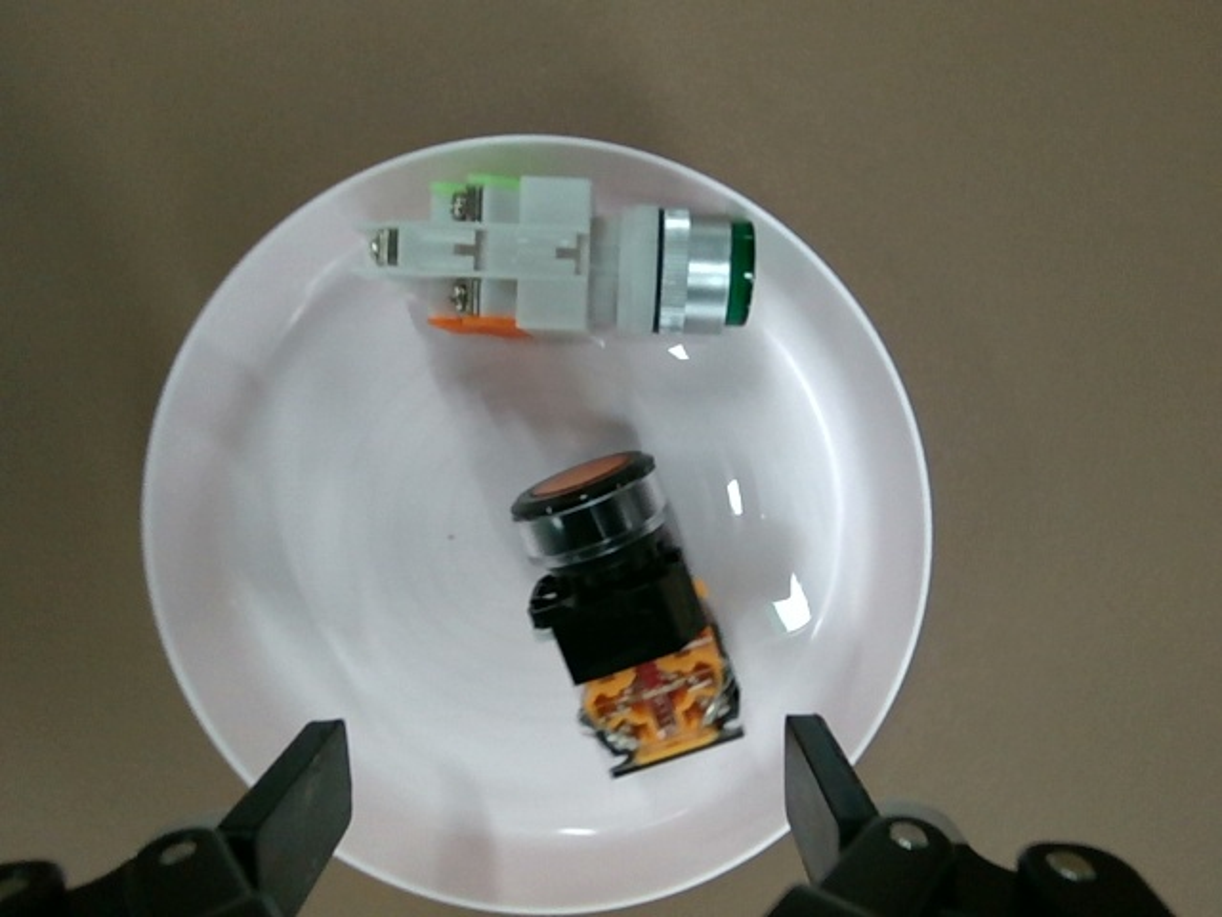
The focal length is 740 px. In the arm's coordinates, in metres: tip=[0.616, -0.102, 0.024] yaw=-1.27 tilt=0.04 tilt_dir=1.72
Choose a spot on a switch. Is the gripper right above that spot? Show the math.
Switch: pixel (571, 260)
Going straight down, the gripper lands at: (568, 720)
Gap right in the picture ≈ 0.004 m
Gap up in the picture ≈ 0.100 m
Picture right, in the arm's axes = (cos(yaw), sin(yaw)) = (cos(-1.27), sin(-1.27)) = (0.296, -0.955)
Picture up, in the arm's axes = (-sin(yaw), cos(yaw)) = (0.955, 0.296)
Move = gap right × picture right + gap up × picture up = 0.004 × (0.296, -0.955) + 0.100 × (0.955, 0.296) = (0.097, 0.026) m
New position = tip + move = (0.616, -0.102) + (0.097, 0.026) = (0.713, -0.076) m
Length of the move = √(0.097² + 0.026²) = 0.100 m
Lined up (within 0.02 m)? 0.100 ≥ 0.02, so no
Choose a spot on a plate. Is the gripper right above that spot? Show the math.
Plate: pixel (306, 553)
Going straight down, the gripper lands at: (568, 720)
Gap right in the picture ≈ -0.070 m
Gap up in the picture ≈ 0.033 m
Picture right, in the arm's axes = (cos(yaw), sin(yaw)) = (cos(-1.27), sin(-1.27)) = (0.296, -0.955)
Picture up, in the arm's axes = (-sin(yaw), cos(yaw)) = (0.955, 0.296)
Move = gap right × picture right + gap up × picture up = -0.070 × (0.296, -0.955) + 0.033 × (0.955, 0.296) = (0.011, 0.077) m
New position = tip + move = (0.616, -0.102) + (0.011, 0.077) = (0.627, -0.025) m
Length of the move = √(0.011² + 0.077²) = 0.078 m
Lined up (within 0.02 m)? 0.078 ≥ 0.02, so no
